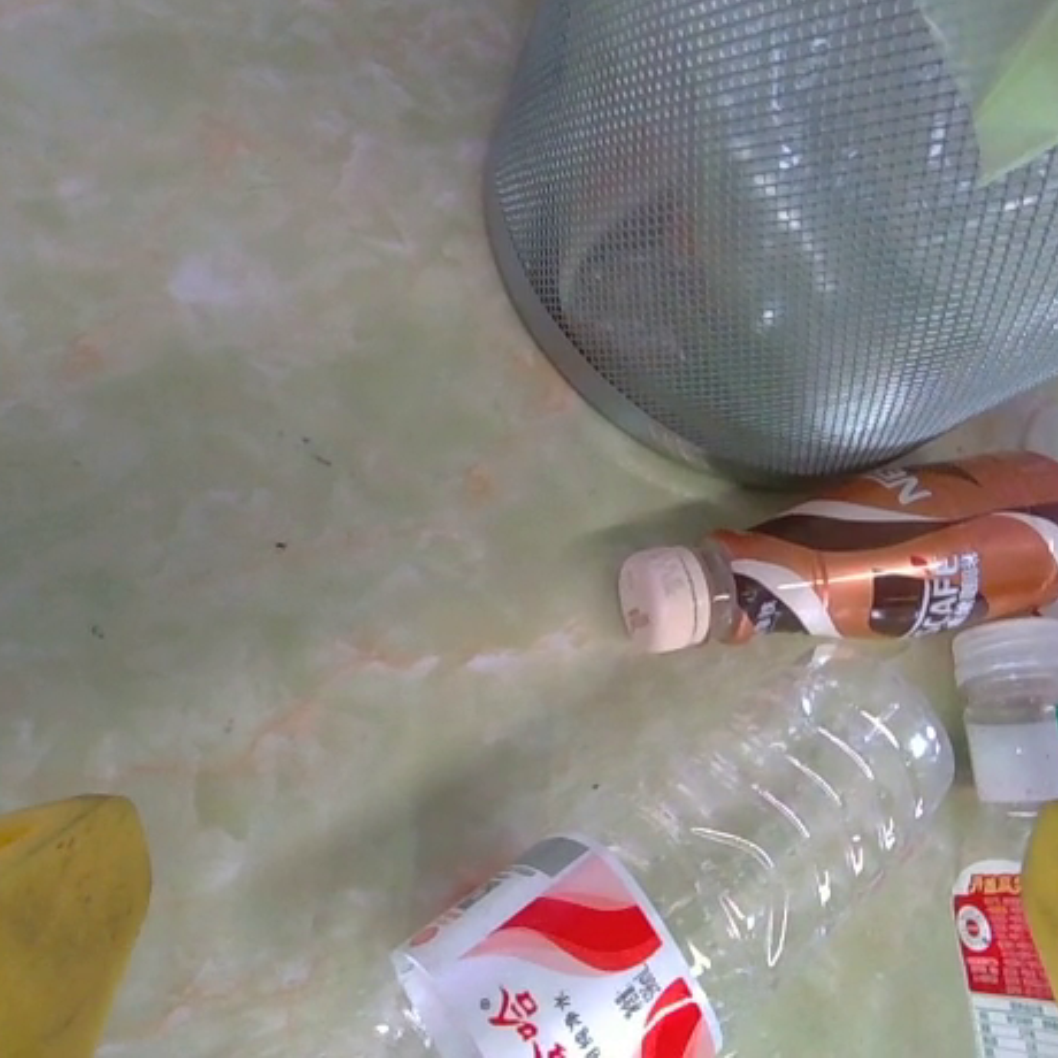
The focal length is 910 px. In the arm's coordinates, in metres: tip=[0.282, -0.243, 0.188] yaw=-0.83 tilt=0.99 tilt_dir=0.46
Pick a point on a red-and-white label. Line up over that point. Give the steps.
Red-and-white label: at (555, 964)
Going straight down, the gripper lands at: (336, 859)
Offset right in the picture ≈ 0.041 m
Offset up in the picture ≈ -0.022 m
Picture right, in the arm's axes = (cos(yaw), sin(yaw)) = (cos(-0.83), sin(-0.83)) = (0.675, -0.738)
Picture up, in the arm's axes = (-sin(yaw), cos(yaw)) = (0.738, 0.675)
Move = offset right × picture right + offset up × picture up = 0.041 × (0.675, -0.738) + (-0.022) × (0.738, 0.675) = (0.011, -0.045) m
Goal = tip + move = (0.282, -0.243) + (0.011, -0.045) = (0.293, -0.288) m
Distance to move = √(0.011² + (-0.045)²) = 0.046 m
Lined up before the move (within 0.02 m)? 0.046 ≥ 0.02, so no
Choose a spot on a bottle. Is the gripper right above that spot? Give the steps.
Bottle: at (923, 550)
Going straight down, the gripper lands at: (336, 859)
Offset right in the picture ≈ 0.163 m
Offset up in the picture ≈ 0.095 m
Picture right, in the arm's axes = (cos(yaw), sin(yaw)) = (cos(-0.83), sin(-0.83)) = (0.675, -0.738)
Picture up, in the arm's axes = (-sin(yaw), cos(yaw)) = (0.738, 0.675)
Move = offset right × picture right + offset up × picture up = 0.163 × (0.675, -0.738) + 0.095 × (0.738, 0.675) = (0.180, -0.056) m
Goal = tip + move = (0.282, -0.243) + (0.180, -0.056) = (0.462, -0.299) m
Distance to move = √(0.180² + (-0.056)²) = 0.189 m
Lined up (within 0.02 m)? 0.189 ≥ 0.02, so no
